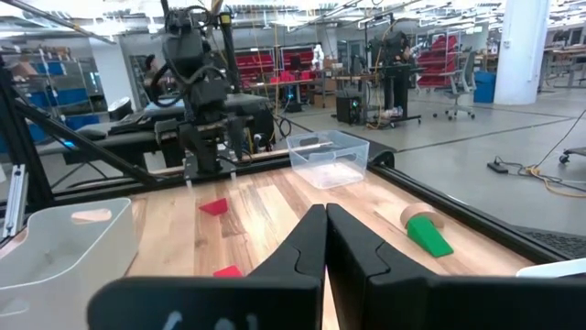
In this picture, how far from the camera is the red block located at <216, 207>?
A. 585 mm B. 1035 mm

A. 585 mm

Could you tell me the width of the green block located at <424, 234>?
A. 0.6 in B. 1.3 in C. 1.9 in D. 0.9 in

B. 1.3 in

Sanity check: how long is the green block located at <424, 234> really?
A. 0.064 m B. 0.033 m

A. 0.064 m

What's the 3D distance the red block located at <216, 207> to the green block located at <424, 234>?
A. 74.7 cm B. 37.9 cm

B. 37.9 cm

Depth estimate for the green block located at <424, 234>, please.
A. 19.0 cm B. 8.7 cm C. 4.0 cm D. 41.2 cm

D. 41.2 cm

